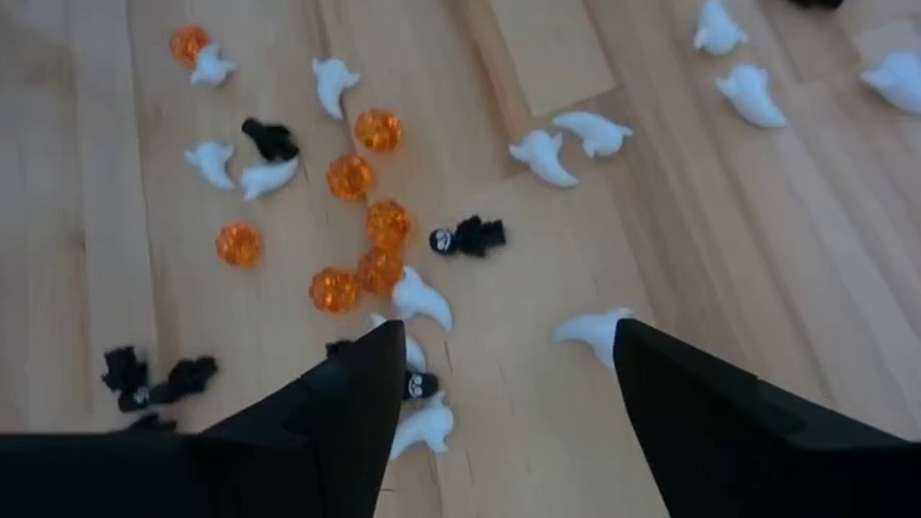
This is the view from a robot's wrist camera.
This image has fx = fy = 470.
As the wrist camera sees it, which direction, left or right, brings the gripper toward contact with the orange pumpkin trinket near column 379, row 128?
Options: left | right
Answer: left
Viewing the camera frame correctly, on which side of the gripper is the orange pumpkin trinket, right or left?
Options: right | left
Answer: left
